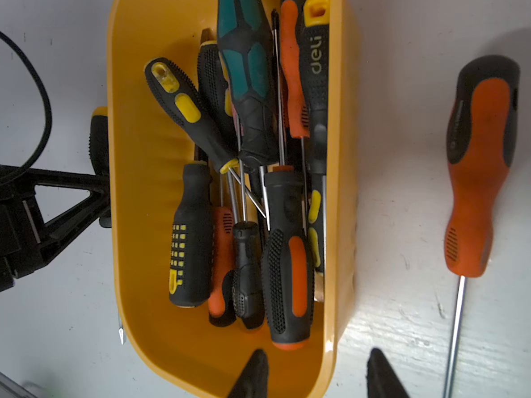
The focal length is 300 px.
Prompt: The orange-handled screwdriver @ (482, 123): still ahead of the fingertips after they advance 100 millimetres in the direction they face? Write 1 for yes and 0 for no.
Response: 0

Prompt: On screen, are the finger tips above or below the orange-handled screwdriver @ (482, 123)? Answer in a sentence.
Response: In the photo, the finger tips are below the orange-handled screwdriver @ (482, 123).

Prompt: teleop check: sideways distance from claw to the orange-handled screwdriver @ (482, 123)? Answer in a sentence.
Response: I need to move sideways to line up with the orange-handled screwdriver @ (482, 123), and the move is 77 millimetres right.

